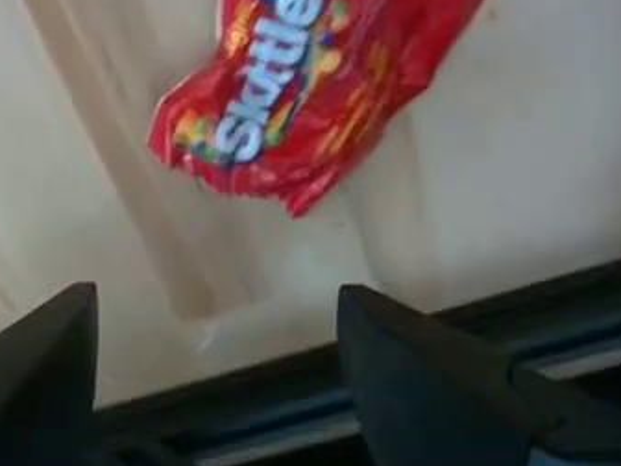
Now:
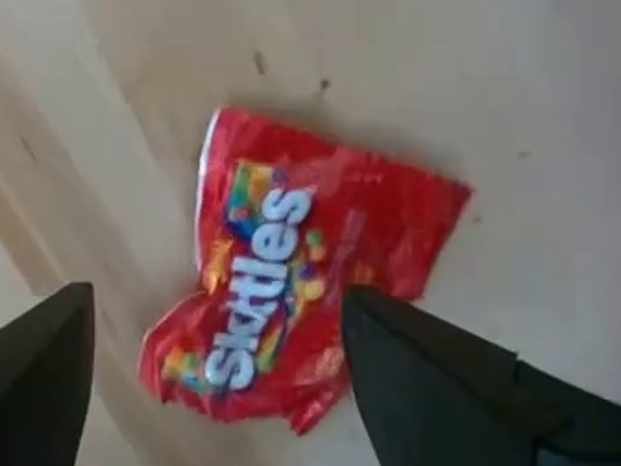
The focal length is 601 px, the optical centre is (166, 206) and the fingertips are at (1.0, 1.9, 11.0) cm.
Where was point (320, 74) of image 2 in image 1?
out of view
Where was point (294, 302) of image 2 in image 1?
[309, 73]
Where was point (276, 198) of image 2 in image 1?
out of view
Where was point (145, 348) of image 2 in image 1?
[157, 114]
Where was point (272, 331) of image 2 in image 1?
[284, 104]
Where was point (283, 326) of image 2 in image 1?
[295, 99]
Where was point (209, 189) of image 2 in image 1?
out of view
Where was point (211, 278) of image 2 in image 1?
[233, 38]
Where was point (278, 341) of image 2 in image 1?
[287, 114]
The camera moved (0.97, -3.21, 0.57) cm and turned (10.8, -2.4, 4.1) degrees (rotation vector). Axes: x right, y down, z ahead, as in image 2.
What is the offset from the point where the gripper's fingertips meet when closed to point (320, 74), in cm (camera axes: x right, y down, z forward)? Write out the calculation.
Match in image 1: out of view, so can't triangulate
Depth by eye ≈ 14.6 cm
Right of the camera = (x − centre x) × depth ÷ focal length = (320 − 166) × 14.6 ÷ 601 = 3.7 cm
Down from the camera = (y − centre y) × depth ÷ focal length = (74 − 206) × 14.6 ÷ 601 = -3.2 cm
From the fingertips = (right, down, depth) − fingertips = (3.7, -3.2, 14.6) − (1.0, 1.9, 11.0) = (2.7, -5.1, 3.6) cm
Would the fingertips close on that exact spot? no
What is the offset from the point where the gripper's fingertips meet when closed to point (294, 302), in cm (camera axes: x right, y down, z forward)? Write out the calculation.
Match in image 1: (309, 73)
Lens distortion: small
Corrected for the turn = (309, 73) rotated by (-10.8, 2.4, -4.1) degrees = (326, 177)
Parallax in y = 177 − 302 = -125 px
Pixels from centre = 177 − 206 = -29 px
Depth = (focal length × move down − pixels from centre × move ahead) ÷ parallax = (601 × (-3.21) − (-29) × 0.57) ÷ (-125) = (-1929.21 − (-16.53)) ÷ (-125) = -1912.68 ÷ (-125) = 15.3 cm
Right of the camera = (x − centre x) × depth ÷ focal length = (294 − 166) × 15.3 ÷ 601 = 3.3 cm
Down from the camera = (y − centre y) × depth ÷ focal length = (302 − 206) × 15.3 ÷ 601 = 2.4 cm
From the fingertips = (right, down, depth) − fingertips = (3.3, 2.4, 15.3) − (1.0, 1.9, 11.0) = (2.3, 0.5, 4.3) cm
Would the fingertips close on that exact spot? no
